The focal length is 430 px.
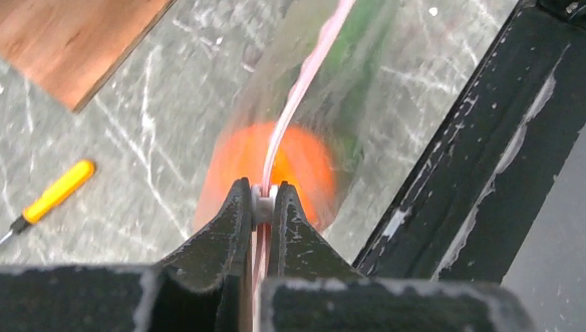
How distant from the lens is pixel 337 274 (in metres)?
0.076

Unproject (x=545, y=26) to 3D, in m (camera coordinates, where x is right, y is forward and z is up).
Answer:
(0.278, 0.467, 0.153)

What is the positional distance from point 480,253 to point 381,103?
0.177 metres

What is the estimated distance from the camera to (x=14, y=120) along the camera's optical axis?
18.65 inches

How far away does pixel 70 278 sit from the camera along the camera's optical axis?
1.36 inches

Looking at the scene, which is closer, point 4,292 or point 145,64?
point 4,292

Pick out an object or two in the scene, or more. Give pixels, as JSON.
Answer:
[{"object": "zipper", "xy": [323, 47]}]

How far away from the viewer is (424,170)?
443mm

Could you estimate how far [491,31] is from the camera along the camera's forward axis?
1.547 ft

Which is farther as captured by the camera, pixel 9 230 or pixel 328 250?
pixel 9 230

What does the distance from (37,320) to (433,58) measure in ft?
1.598

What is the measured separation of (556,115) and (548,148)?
38mm

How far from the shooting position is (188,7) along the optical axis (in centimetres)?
49.3

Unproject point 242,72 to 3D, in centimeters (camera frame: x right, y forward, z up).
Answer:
(-5.6, 47.4, 10.3)

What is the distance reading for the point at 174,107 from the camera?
0.470 m

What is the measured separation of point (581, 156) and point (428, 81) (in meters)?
0.169

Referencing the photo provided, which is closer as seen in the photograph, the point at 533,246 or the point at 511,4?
the point at 533,246

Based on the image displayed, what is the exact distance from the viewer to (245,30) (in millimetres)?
485
